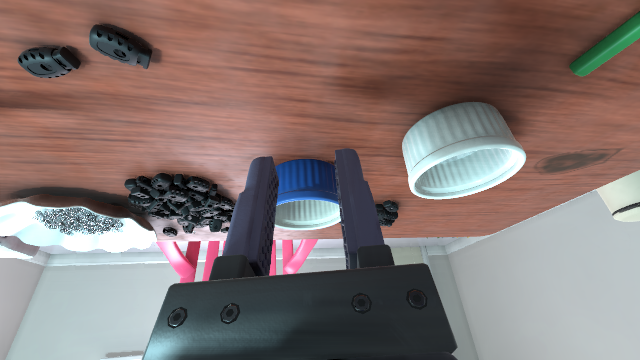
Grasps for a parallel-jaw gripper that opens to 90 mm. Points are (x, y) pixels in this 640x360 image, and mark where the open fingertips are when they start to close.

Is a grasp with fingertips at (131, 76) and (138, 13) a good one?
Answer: Yes

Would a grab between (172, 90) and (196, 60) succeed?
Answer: No

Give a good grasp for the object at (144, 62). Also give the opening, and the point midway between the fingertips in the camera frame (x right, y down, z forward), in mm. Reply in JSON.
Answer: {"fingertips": [[123, 67], [126, 14]], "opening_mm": 38, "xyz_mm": [-111, -78, 151]}

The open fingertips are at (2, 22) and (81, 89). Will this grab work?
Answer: Yes

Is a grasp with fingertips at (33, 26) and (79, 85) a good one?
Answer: Yes

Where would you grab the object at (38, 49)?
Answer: [[19, 27], [81, 84]]

